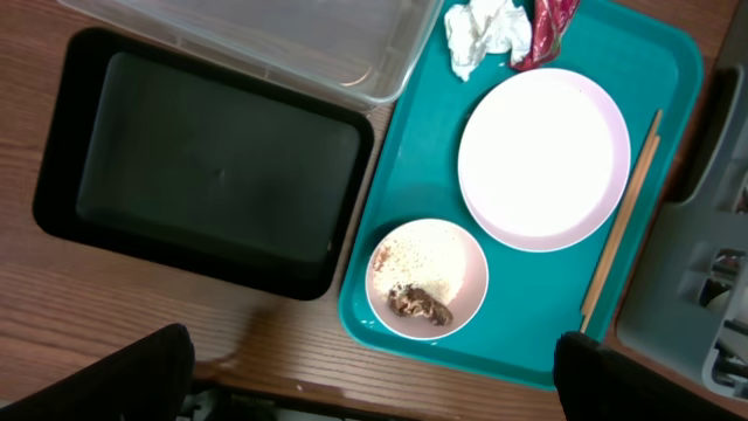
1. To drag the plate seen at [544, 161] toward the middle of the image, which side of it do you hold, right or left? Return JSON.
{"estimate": "left"}
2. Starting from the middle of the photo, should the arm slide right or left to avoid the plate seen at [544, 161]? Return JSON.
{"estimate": "left"}
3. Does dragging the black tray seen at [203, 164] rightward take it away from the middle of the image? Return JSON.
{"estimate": "no"}
